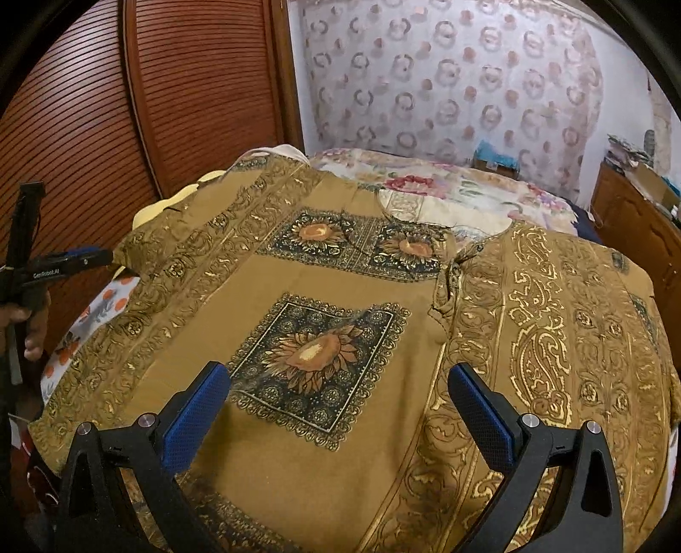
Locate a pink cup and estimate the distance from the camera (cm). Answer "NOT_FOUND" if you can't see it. NOT_FOUND
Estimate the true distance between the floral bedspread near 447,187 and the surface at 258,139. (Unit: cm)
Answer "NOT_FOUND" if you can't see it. Roughly 82.8 cm in a straight line.
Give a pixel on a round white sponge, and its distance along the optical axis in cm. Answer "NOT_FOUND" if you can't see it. NOT_FOUND
